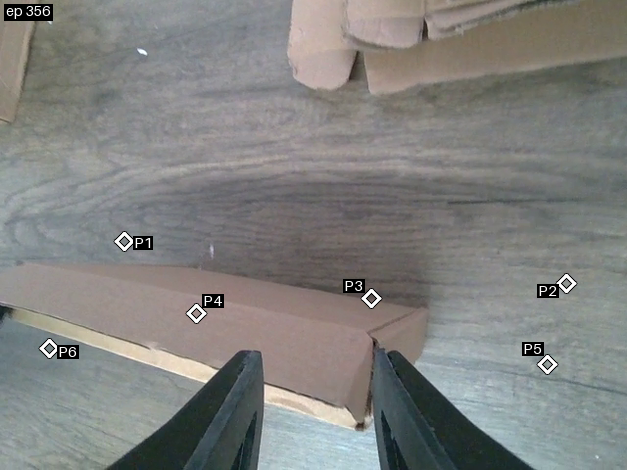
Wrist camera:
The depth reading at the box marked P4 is 166 millimetres.
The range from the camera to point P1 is 360 millimetres.
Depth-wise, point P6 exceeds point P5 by 162 millimetres.
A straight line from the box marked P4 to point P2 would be 204 millimetres long.
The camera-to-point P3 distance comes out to 261 millimetres.
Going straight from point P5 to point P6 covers 430 millimetres.
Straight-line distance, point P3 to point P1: 242 millimetres.
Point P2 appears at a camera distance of 218 millimetres.
